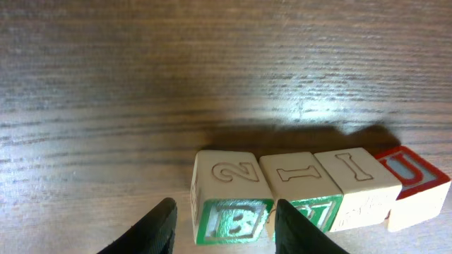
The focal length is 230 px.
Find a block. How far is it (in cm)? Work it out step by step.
Position in the image: (369, 186)
Edge pixels: (353, 148), (369, 225)
Span in the image = sqrt((369 - 353)**2 + (225 - 148)**2) = 79 px
Physical span ~ 3.9 cm
Distance = focal length * physical span / span in the image = 230 * 3.9 / 79 = 11.4 cm
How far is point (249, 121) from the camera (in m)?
0.108
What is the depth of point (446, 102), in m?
0.125
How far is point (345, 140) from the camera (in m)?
0.126
